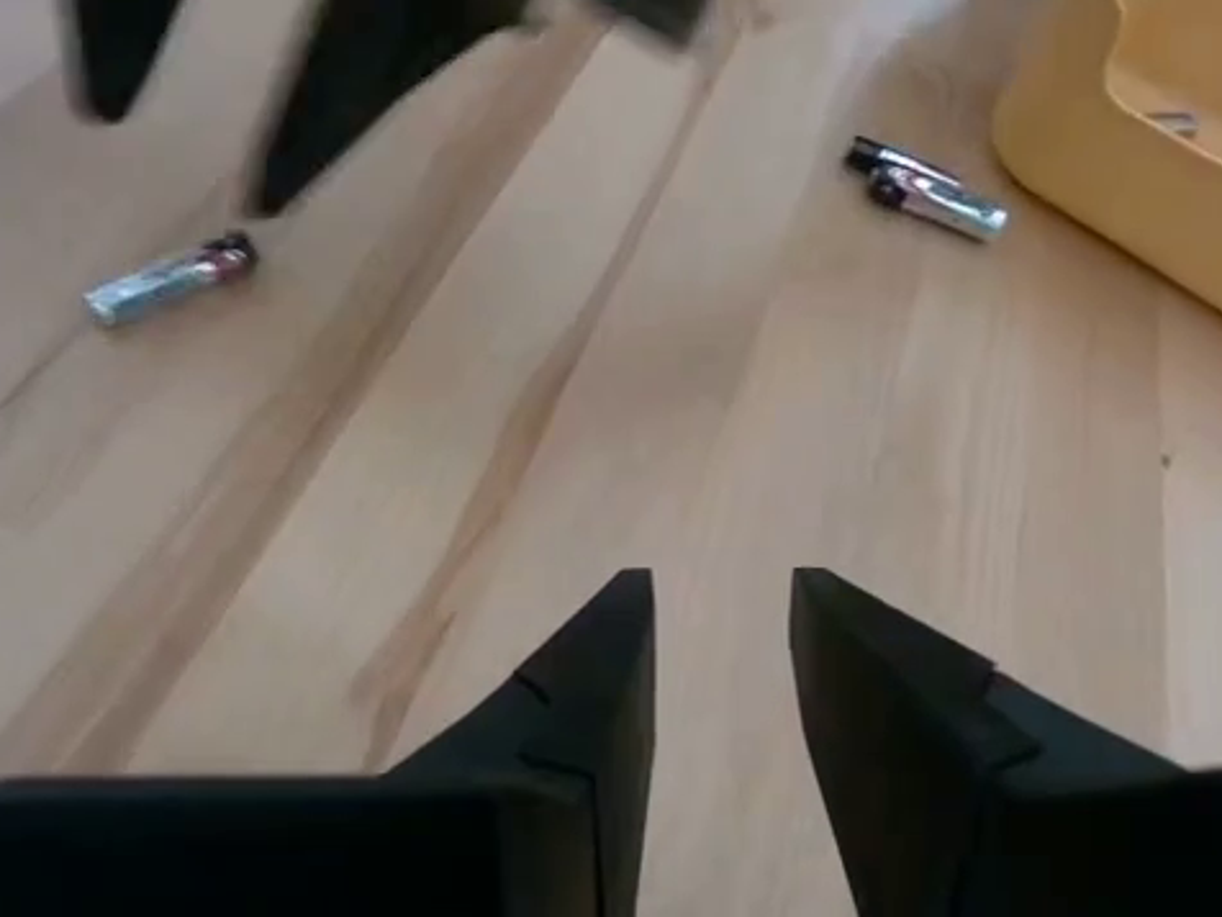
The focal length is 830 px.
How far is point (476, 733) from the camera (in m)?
0.063
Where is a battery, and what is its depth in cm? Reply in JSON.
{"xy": [222, 260], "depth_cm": 23.0}
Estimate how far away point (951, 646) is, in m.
0.078
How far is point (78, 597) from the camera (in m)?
0.181
